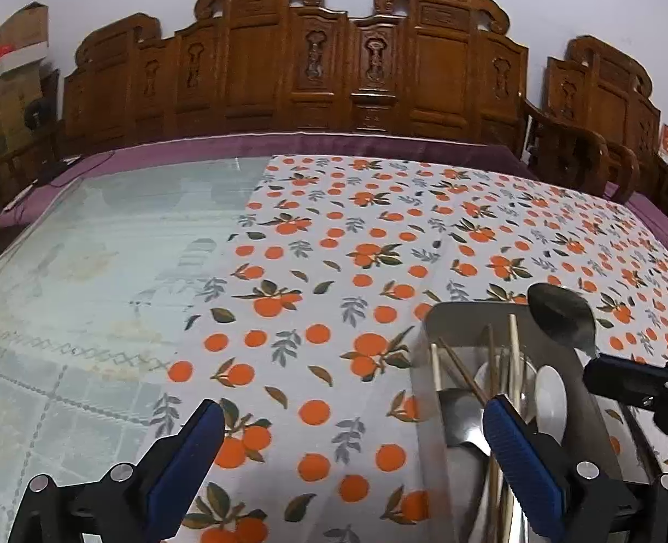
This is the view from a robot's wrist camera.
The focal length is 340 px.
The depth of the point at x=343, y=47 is 105.0 centimeters.
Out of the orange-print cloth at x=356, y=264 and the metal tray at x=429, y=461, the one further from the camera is the orange-print cloth.
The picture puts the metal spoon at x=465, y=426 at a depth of 19.4 centimeters.
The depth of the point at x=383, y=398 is 23.4 centimeters.
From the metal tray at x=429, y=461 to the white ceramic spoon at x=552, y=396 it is 10.4 centimeters.
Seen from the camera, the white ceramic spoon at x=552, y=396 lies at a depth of 19.0 centimeters.
